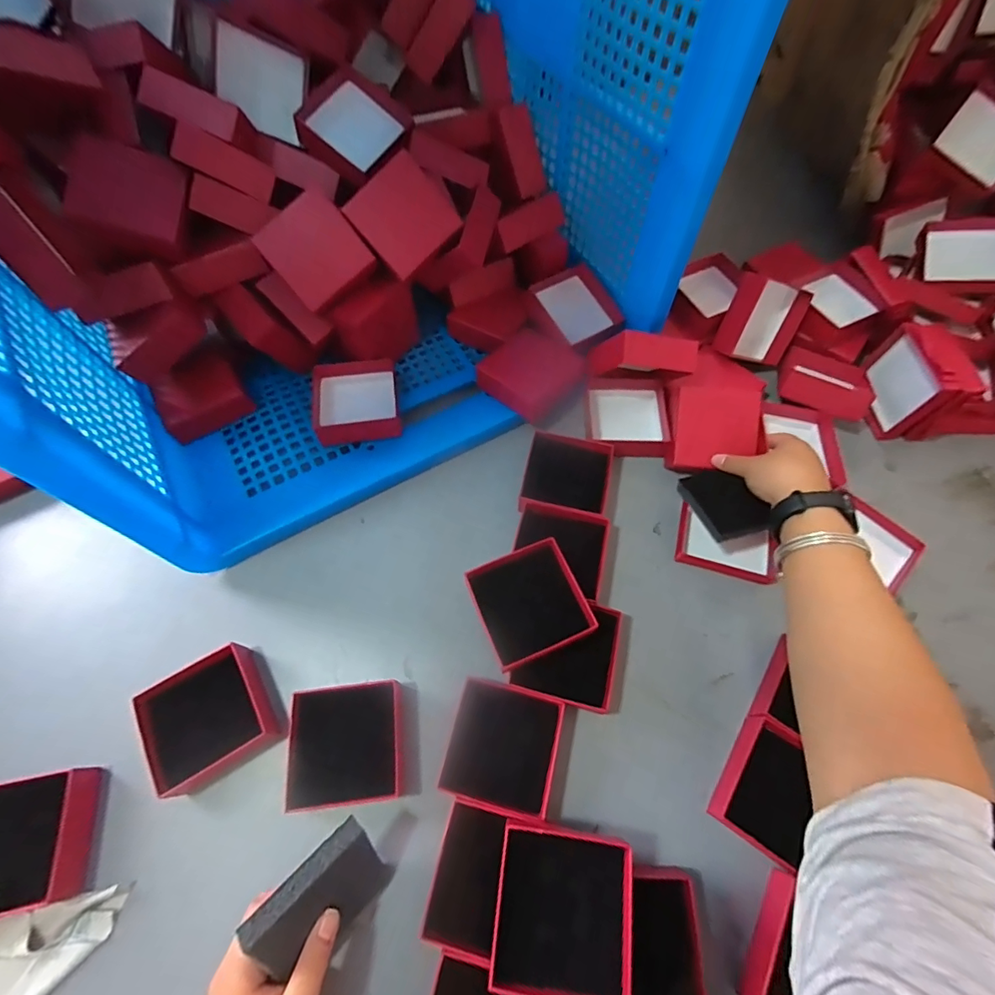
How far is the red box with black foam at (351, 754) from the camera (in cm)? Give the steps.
Opposite edges: (345, 684), (345, 806)
Actual span ≈ 10.4 cm
Apparent span = 806 - 684 = 122 px
Focal length ≈ 480 px
Depth = focal length × actual span / apparent span = 480 × 10.4 / 122 = 40.9 cm
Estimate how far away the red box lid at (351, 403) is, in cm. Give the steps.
Opposite edges: (311, 403), (398, 403)
Actual span ≈ 9.6 cm
Apparent span = 398 - 311 = 87 px
Depth = focal length × actual span / apparent span = 480 × 9.6 / 87 = 53.0 cm
